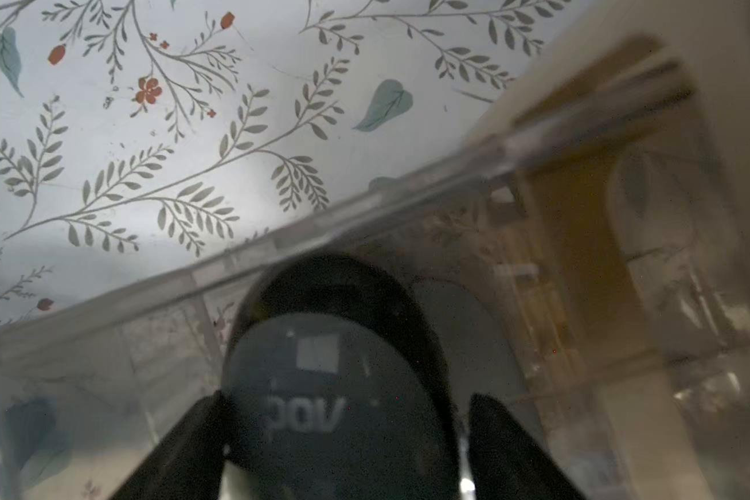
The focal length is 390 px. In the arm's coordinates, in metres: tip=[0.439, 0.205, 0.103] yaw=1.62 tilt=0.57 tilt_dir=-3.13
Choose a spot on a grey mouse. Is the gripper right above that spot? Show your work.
Grey mouse: at (329, 339)
Where the gripper would land: (354, 419)
Gap right in the image: about -0.006 m
Gap up in the image: about 0.021 m
Image right, in the arm's axes = (cos(yaw), sin(yaw)) = (cos(1.62), sin(1.62)) = (-0.049, 0.999)
Image up, in the arm's axes = (-sin(yaw), cos(yaw)) = (-0.999, -0.049)
Move = gap right * image right + gap up * image up = -0.006 * (-0.049, 0.999) + 0.021 * (-0.999, -0.049) = (-0.021, -0.007) m
New position = tip + move = (0.439, 0.205) + (-0.021, -0.007) = (0.418, 0.198) m
Distance to move = sqrt((-0.021)^2 + (-0.007)^2) = 0.022 m
Lined up (within 0.02 m)? 0.022 >= 0.02, so no
